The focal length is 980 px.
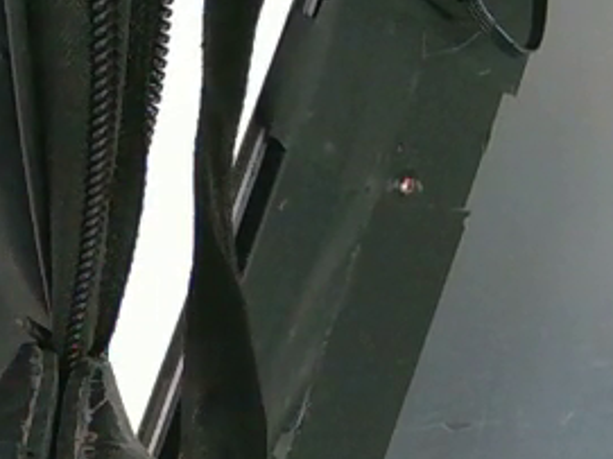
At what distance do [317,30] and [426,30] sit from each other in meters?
0.069

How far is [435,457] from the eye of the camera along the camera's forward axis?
55.3 centimetres

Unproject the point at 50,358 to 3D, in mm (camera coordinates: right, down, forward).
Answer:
(-33, 17, 123)

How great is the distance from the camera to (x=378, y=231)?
0.491m

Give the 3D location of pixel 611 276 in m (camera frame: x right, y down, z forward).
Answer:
(0.181, 0.030, 0.648)

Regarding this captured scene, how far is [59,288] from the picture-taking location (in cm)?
11.8

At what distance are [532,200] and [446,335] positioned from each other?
0.093 metres

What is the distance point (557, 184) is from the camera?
58.9cm

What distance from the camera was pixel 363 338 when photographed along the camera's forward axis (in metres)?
0.496

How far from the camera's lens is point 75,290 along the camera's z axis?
11.7 centimetres

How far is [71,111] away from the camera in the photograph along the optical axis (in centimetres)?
11.0

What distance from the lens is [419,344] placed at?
1.730 feet

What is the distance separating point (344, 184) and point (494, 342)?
15.7cm

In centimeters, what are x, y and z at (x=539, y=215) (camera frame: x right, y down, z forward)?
(12.5, -0.7, 58.3)

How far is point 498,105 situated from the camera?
1.765ft

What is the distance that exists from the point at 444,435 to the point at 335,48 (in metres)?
0.227
